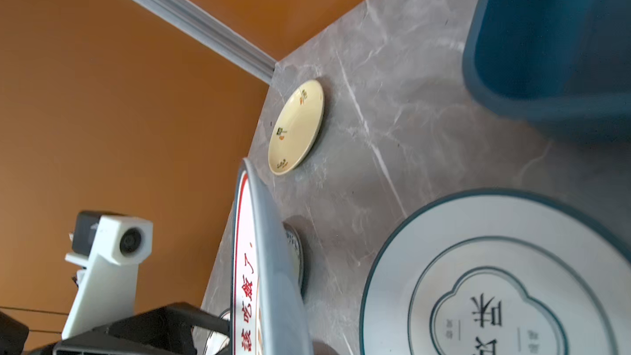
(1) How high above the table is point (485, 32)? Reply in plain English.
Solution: Its height is 70 millimetres.
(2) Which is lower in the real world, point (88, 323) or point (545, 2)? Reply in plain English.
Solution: Point (545, 2) is lower.
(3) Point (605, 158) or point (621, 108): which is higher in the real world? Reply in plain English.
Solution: It's point (621, 108).
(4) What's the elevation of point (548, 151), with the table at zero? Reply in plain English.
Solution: Its height is 0 millimetres.
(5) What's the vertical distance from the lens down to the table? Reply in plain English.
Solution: It's 222 millimetres up.
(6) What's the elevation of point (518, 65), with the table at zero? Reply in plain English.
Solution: It's 33 millimetres up.
